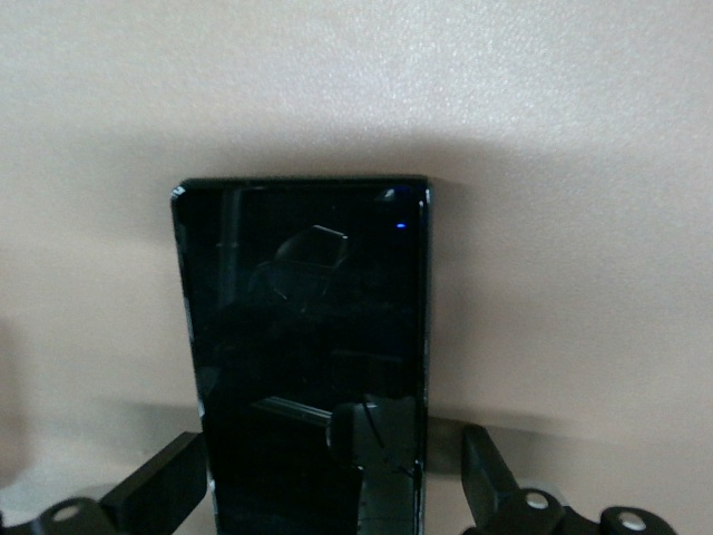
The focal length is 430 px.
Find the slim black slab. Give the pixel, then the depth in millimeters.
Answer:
[300,344], 124 millimeters

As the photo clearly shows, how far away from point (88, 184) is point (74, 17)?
0.144 feet

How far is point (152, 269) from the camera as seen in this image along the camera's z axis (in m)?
0.134

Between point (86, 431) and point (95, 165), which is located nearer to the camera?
point (95, 165)

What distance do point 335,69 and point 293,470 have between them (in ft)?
0.391

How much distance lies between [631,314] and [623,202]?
1.30 inches

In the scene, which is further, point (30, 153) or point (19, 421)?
point (19, 421)

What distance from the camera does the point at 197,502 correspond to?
146 mm

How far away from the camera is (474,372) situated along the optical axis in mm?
134

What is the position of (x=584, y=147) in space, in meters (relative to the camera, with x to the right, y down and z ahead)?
(0.058, -0.032, 0.111)

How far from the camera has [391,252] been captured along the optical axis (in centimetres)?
11.4

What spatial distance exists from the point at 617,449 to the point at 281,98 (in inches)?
5.81

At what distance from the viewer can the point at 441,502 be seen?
150 millimetres

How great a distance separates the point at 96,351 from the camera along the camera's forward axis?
5.70 inches

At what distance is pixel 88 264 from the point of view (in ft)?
0.444

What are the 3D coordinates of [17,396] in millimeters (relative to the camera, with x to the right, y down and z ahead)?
(-123, 44, 153)

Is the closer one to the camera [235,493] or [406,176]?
[406,176]

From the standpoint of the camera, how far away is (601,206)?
0.378ft
